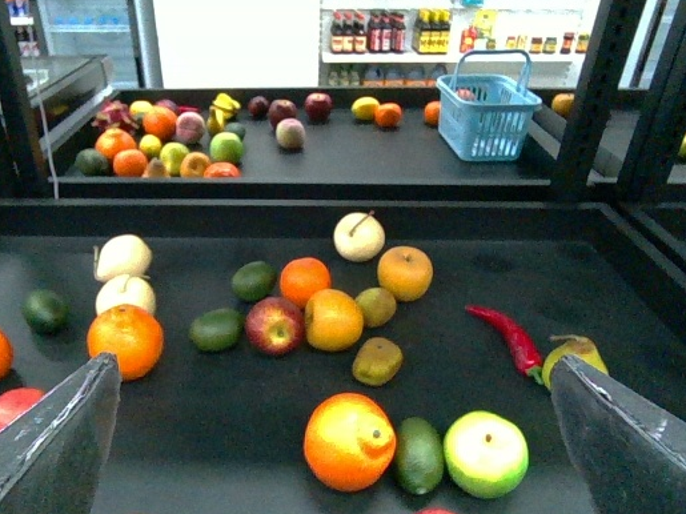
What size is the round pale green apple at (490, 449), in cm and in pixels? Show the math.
Physical size ≈ 8.3 cm
Opposite edges: (457, 483), (514, 425)
Size in pixels = √((514 - 457)² + (483 - 425)²) = 81 px
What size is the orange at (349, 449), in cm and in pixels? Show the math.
Physical size ≈ 9.4 cm
Opposite edges: (349, 393), (349, 490)
Size in pixels = 490 - 393 = 97 px
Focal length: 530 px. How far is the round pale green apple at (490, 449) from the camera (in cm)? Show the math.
Depth = focal length × physical size / size in pixels = 530 × 8.3 / 81 = 54.3 cm
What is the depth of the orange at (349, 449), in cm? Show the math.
Depth = focal length × physical size / size in pixels = 530 × 9.4 / 97 = 51.4 cm
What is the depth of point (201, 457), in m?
0.591
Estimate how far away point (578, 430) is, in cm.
9.2
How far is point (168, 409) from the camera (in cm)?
64.8
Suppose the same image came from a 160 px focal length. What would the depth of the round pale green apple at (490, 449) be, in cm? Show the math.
Depth = focal length × physical size / size in pixels = 160 × 8.3 / 81 = 16.4 cm
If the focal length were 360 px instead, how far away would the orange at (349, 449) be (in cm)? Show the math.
Depth = focal length × physical size / size in pixels = 360 × 9.4 / 97 = 34.9 cm
